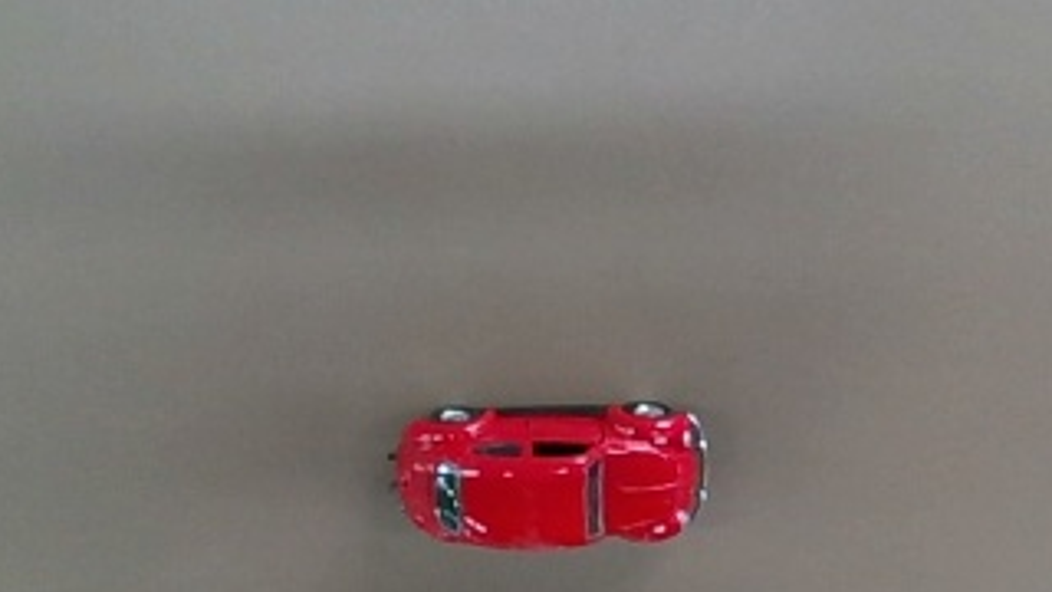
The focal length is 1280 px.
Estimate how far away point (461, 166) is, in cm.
43.2
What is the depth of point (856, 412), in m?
0.46
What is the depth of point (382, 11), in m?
0.42
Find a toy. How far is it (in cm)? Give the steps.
Location: (553, 478)
Endpoints: (396, 483), (705, 472)
Size in pixels = sqrt((705 - 396)**2 + (483 - 472)**2) = 309 px
Physical size ~ 10.3 cm
Depth = focal length * physical size / size in pixels = 1280 * 10.3 / 309 = 42.7 cm
